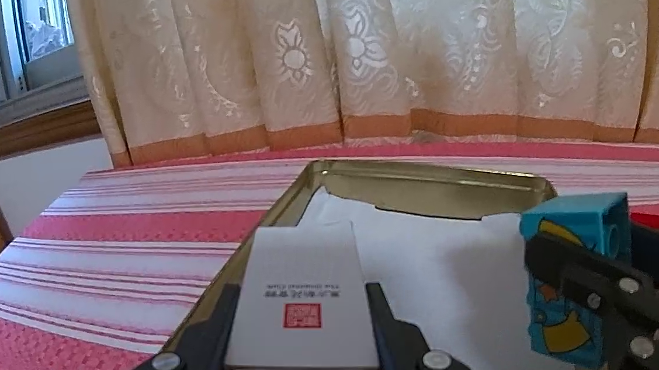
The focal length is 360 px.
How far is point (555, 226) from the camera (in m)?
0.106
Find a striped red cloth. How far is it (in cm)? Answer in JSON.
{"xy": [89, 293], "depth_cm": 24.6}
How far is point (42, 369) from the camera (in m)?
0.176
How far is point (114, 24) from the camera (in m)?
0.372
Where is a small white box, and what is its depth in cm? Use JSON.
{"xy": [303, 348], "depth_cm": 8.8}
